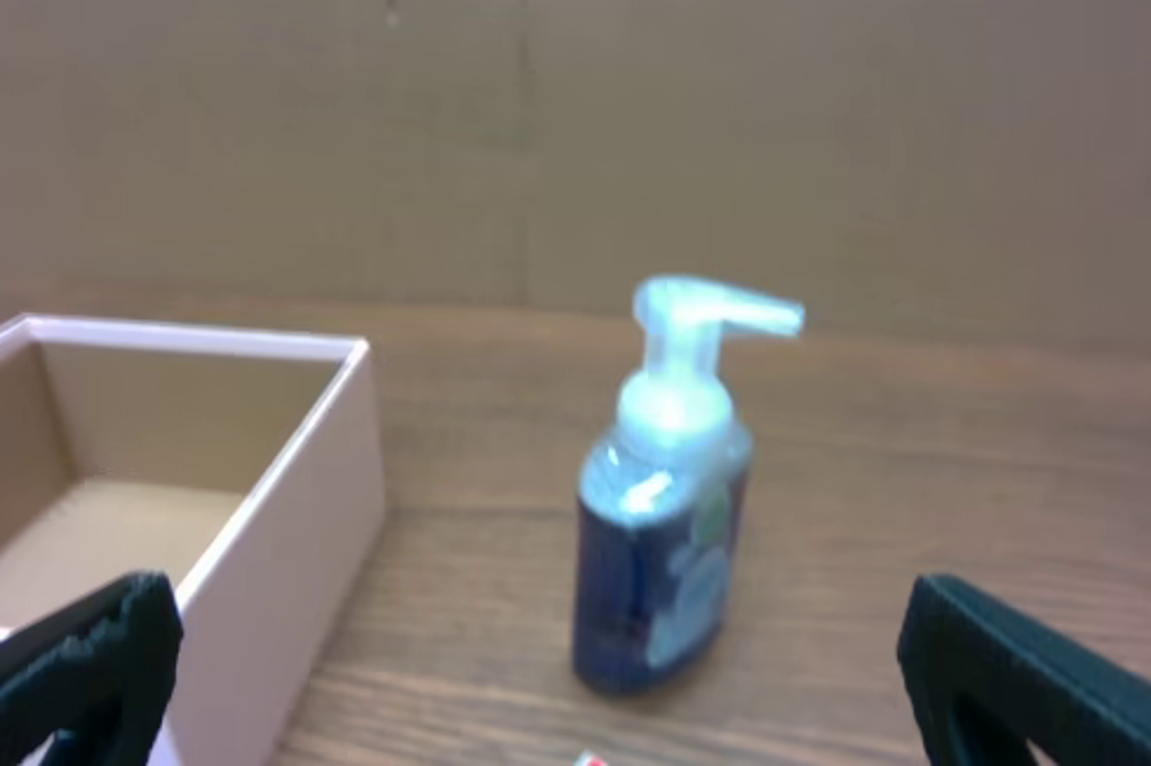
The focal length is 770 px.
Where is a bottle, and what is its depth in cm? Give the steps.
Pixel: (668, 461)
Edges: (586, 465), (738, 507)
Apparent size = √((738 - 586)² + (507 - 465)²) = 158 px
Actual size ≈ 6.0 cm
Distance from the camera = focal length × actual size / apparent size = 770 × 6.0 / 158 = 29.2 cm
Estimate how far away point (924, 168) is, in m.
0.548
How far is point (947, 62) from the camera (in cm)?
51.5
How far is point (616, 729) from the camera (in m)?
0.296
